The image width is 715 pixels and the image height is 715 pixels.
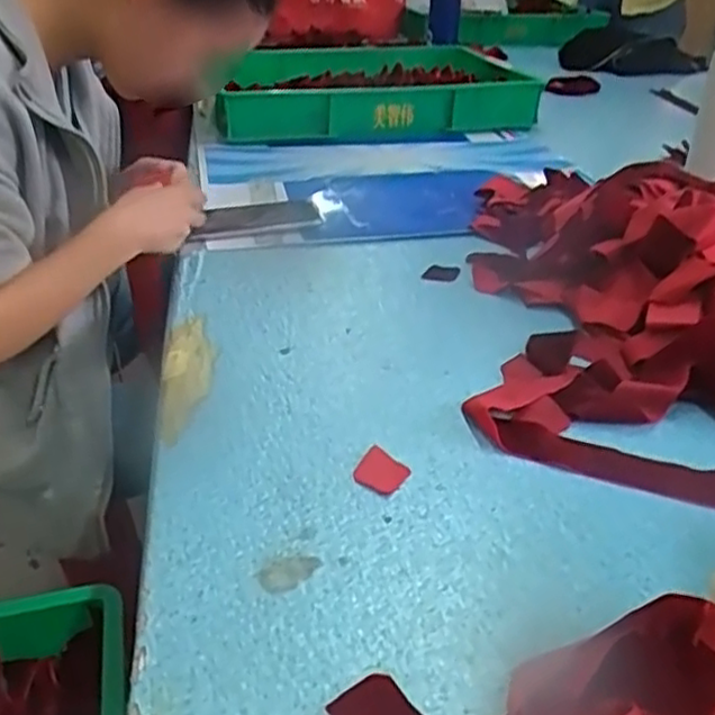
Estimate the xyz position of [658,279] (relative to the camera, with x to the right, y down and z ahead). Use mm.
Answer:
(267, -69, 677)

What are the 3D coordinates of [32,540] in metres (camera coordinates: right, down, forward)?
(-0.338, 0.189, 0.791)

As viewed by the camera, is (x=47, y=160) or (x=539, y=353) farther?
(x=47, y=160)

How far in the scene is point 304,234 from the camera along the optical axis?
0.879 metres

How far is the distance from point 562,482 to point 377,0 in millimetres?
1856

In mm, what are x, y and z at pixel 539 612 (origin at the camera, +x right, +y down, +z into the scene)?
(99, 139, 416)

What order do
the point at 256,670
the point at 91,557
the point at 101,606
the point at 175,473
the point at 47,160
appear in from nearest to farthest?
the point at 256,670, the point at 175,473, the point at 101,606, the point at 47,160, the point at 91,557

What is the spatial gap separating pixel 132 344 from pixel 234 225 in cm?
30.5

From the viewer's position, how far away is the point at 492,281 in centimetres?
77.1

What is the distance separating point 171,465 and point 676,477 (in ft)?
1.130

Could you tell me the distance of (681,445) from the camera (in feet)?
1.798

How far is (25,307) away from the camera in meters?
0.649

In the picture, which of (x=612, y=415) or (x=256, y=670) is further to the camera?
(x=612, y=415)

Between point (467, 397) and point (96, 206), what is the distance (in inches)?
15.86

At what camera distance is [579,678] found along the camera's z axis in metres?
0.354

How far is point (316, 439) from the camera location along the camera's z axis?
0.548m

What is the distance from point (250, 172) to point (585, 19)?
1309 millimetres

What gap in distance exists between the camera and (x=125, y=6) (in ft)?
2.343

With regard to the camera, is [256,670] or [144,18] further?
[144,18]

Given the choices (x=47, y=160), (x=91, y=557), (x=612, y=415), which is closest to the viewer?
(x=612, y=415)

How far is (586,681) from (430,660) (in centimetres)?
7.6

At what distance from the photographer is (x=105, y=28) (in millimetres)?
729

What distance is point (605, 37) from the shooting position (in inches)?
67.00
